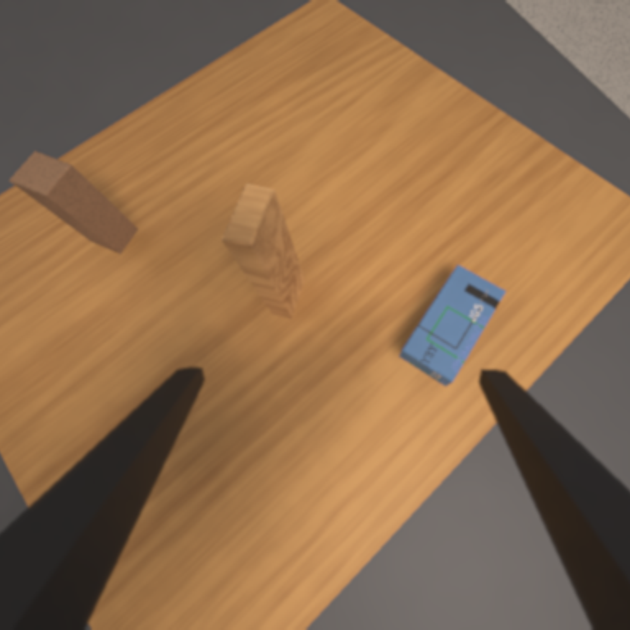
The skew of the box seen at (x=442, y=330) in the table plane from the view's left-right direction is 54°.
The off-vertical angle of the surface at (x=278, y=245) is 0°.
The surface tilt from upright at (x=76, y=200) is 0°.
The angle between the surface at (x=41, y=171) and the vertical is 90°.
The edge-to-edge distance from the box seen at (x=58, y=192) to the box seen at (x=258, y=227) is 0.122 m.
